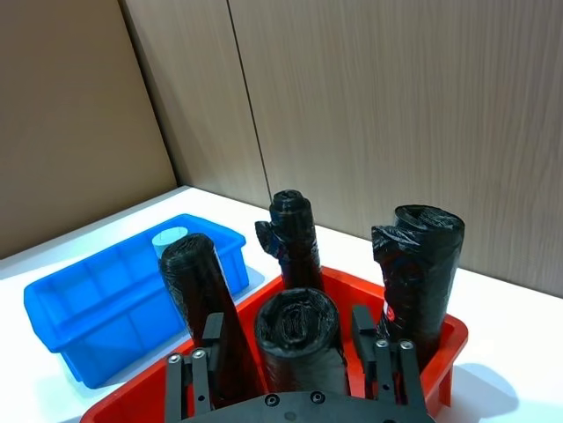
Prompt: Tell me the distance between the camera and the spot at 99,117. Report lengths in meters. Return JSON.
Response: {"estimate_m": 0.820}

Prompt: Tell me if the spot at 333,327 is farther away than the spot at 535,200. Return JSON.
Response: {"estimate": false}

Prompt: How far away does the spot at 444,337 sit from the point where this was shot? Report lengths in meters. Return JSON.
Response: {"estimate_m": 0.254}

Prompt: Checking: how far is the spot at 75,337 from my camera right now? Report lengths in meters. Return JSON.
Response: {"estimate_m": 0.331}

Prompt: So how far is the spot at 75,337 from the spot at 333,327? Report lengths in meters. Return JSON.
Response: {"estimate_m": 0.292}

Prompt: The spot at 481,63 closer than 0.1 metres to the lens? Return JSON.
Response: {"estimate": false}

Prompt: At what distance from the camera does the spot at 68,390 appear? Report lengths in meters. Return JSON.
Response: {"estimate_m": 0.368}

